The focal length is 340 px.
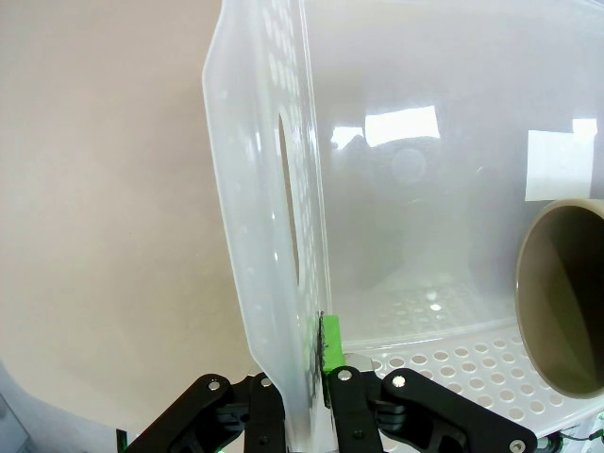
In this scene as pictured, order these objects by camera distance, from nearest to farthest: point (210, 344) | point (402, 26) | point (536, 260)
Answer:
point (402, 26)
point (536, 260)
point (210, 344)

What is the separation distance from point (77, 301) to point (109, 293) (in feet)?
0.138

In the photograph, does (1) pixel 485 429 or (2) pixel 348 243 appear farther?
(2) pixel 348 243

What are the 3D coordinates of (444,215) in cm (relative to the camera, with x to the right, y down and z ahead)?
(7.8, -0.9, 17.6)

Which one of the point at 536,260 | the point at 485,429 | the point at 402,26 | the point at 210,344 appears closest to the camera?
the point at 485,429

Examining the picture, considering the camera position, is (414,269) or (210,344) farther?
(210,344)

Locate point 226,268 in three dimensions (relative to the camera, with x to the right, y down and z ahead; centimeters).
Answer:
(-4.3, 2.1, 19.3)

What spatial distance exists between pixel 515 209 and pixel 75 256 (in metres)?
0.292

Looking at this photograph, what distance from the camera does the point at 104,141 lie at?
175 mm

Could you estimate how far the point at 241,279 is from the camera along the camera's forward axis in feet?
0.257

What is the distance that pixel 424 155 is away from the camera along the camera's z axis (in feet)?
0.544

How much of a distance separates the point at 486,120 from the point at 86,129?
0.231 m

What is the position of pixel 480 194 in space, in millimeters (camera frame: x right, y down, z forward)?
(100, -20, 171)

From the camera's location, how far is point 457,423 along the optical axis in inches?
2.82

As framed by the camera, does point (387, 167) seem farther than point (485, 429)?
Yes

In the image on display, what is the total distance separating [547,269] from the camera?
0.553ft

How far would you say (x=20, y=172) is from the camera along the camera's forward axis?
19.1cm

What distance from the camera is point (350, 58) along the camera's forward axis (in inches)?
5.90

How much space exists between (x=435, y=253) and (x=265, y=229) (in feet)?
0.443

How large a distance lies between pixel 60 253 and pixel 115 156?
98 mm

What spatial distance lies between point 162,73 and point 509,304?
0.830ft

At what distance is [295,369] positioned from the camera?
0.092 m

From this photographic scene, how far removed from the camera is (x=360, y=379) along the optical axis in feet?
0.309
